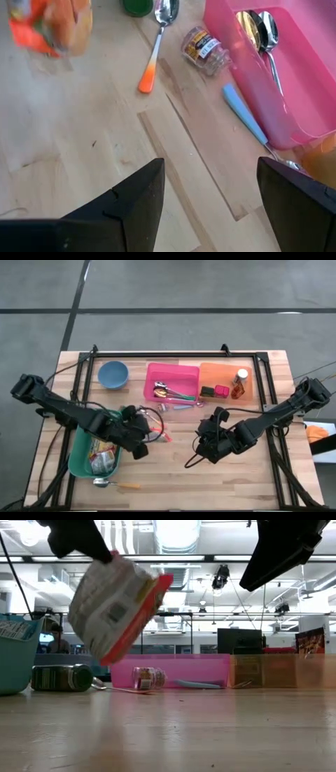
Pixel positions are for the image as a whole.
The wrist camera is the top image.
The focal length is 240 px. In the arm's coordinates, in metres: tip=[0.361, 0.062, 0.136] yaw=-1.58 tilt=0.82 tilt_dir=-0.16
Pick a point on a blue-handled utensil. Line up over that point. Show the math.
Blue-handled utensil: at (242, 116)
Where the gripper would land: (181, 210)
Gap right in the image ≈ 0.073 m
Gap up in the image ≈ 0.113 m
Image right, in the arm's axes = (cos(yaw), sin(yaw)) = (cos(-1.58), sin(-1.58)) = (-0.009, -1.000)
Image up, in the arm's axes = (-sin(yaw), cos(yaw)) = (1.000, -0.009)
Move = gap right × image right + gap up × image up = 0.073 × (-0.009, -1.000) + 0.113 × (1.000, -0.009) = (0.112, -0.074) m
Goal = tip + move = (0.361, 0.062) + (0.112, -0.074) = (0.473, -0.012) m
Distance to move = √(0.112² + (-0.074)²) = 0.134 m
Lined up already (within 0.02 m)? 0.134 ≥ 0.02, so no
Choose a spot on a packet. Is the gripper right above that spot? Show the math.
Packet: at (51, 21)
Where the gripper would land: (181, 210)
Gap right in the image ≈ -0.097 m
Gap up in the image ≈ 0.090 m
Image right, in the arm's axes = (cos(yaw), sin(yaw)) = (cos(-1.58), sin(-1.58)) = (-0.009, -1.000)
Image up, in the arm's axes = (-sin(yaw), cos(yaw)) = (1.000, -0.009)
Move = gap right × image right + gap up × image up = -0.097 × (-0.009, -1.000) + 0.090 × (1.000, -0.009) = (0.091, 0.096) m
Goal = tip + move = (0.361, 0.062) + (0.091, 0.096) = (0.452, 0.158) m
Distance to move = √(0.091² + 0.096²) = 0.132 m
Lined up (within 0.02 m)? 0.132 ≥ 0.02, so no
